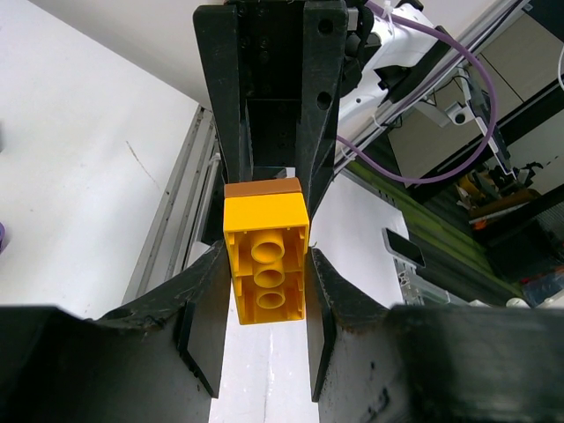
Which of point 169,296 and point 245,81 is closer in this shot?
point 169,296

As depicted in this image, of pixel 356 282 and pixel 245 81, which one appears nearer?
pixel 245 81

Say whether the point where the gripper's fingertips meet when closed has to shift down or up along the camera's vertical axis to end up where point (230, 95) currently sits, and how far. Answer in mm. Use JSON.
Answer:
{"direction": "up", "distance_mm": 76}

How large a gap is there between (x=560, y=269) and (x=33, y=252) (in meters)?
4.682

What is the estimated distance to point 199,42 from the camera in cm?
16.6

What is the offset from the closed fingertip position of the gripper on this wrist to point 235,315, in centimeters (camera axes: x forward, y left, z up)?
(35.1, 6.1, -12.8)

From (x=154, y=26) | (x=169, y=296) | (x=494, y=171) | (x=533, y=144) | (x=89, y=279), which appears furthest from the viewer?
(x=494, y=171)

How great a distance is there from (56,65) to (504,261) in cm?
443.6

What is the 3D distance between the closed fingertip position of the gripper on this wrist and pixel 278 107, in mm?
98

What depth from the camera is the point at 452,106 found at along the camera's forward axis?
2.545 feet

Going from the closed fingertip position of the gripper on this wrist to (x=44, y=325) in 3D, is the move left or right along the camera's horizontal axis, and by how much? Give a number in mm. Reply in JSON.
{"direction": "left", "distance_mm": 19}

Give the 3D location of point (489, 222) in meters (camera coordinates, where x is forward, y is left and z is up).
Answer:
(4.071, -2.461, -0.093)

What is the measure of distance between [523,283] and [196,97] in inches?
176.16

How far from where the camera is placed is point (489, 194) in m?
4.282

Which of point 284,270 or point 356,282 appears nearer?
point 284,270

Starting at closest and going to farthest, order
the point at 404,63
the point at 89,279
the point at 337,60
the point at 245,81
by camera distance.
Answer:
the point at 337,60 → the point at 245,81 → the point at 89,279 → the point at 404,63

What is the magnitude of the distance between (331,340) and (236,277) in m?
0.085

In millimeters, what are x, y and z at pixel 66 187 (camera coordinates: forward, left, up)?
(457, 287, 36)

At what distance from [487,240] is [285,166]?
177.69 inches

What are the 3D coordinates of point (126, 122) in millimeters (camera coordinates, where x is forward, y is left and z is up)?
(584, 264, 156)

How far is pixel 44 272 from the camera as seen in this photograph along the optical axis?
0.384 meters

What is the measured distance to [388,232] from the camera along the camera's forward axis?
0.904 m

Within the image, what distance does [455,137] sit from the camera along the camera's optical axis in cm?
329.5

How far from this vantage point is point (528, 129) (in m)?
3.017

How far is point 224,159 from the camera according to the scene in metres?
0.179

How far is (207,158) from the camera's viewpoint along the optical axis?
0.680 metres

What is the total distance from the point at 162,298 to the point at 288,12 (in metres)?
0.150
